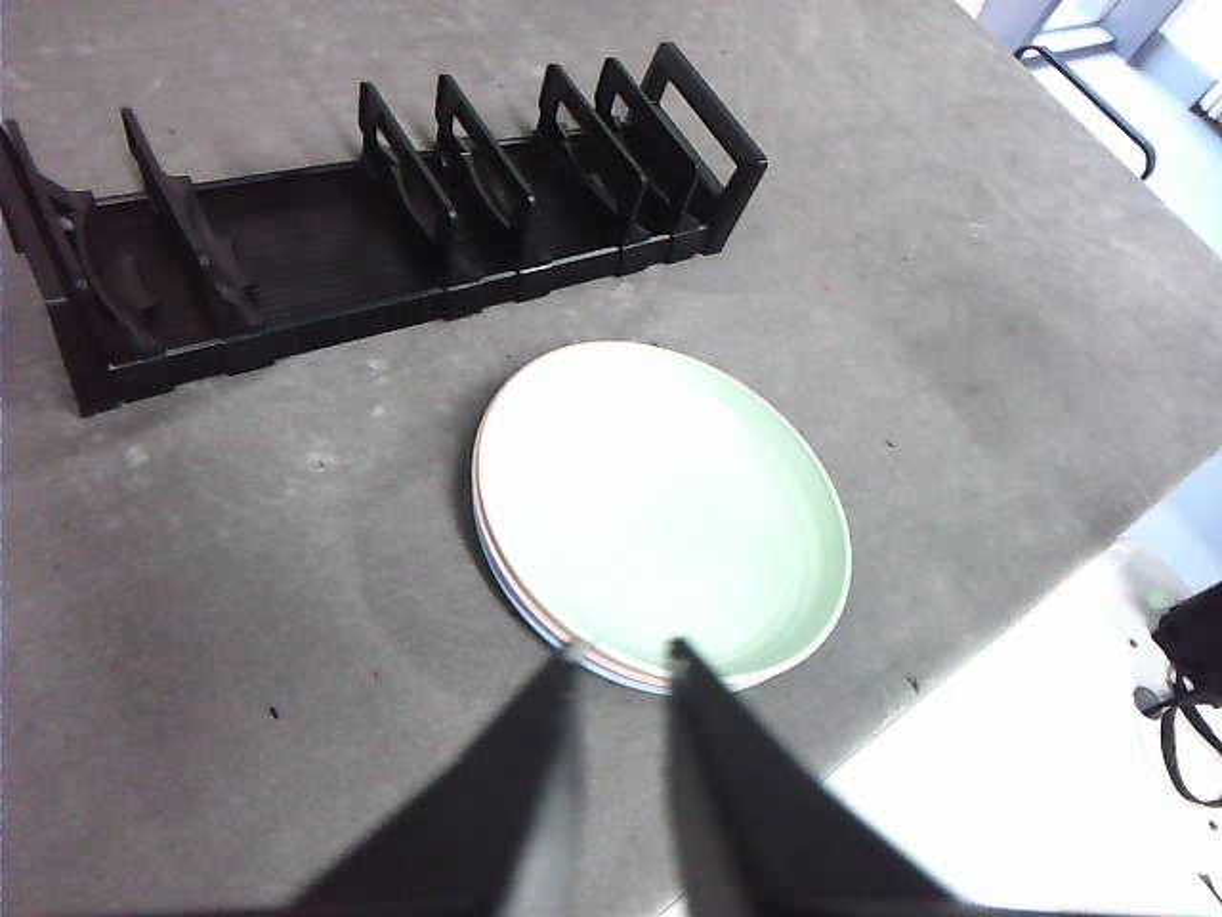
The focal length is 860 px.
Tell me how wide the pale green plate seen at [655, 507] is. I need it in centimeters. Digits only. 20.5
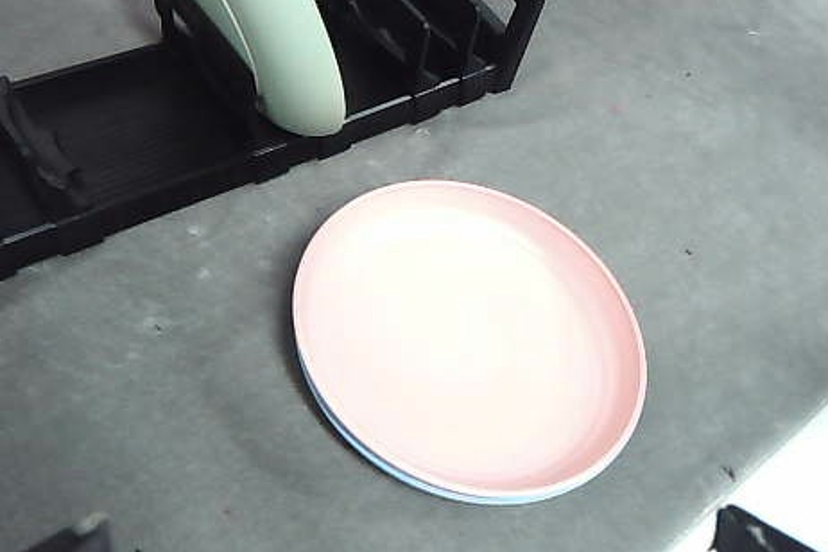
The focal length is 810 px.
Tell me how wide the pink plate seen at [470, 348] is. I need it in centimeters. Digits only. 20.1
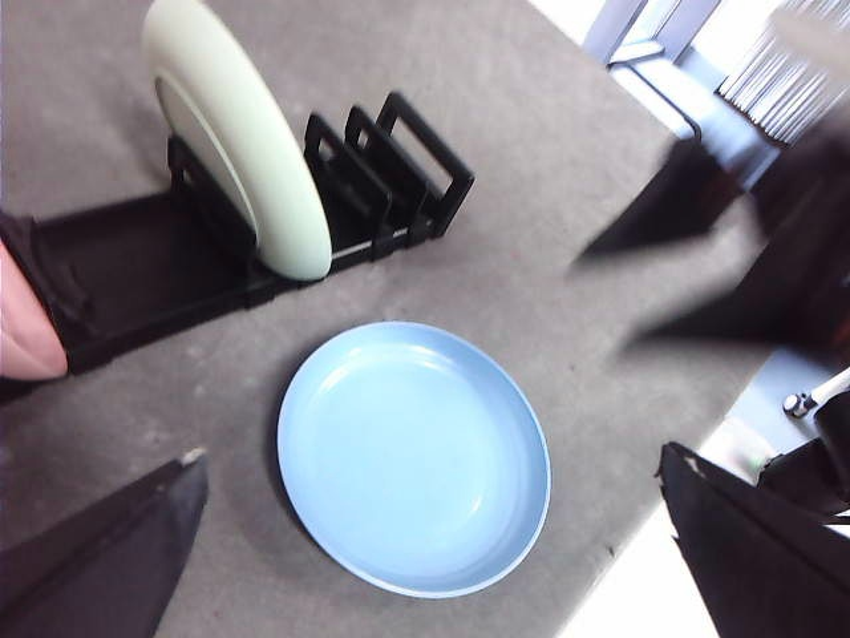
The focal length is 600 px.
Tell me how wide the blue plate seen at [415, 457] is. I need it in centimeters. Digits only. 19.6
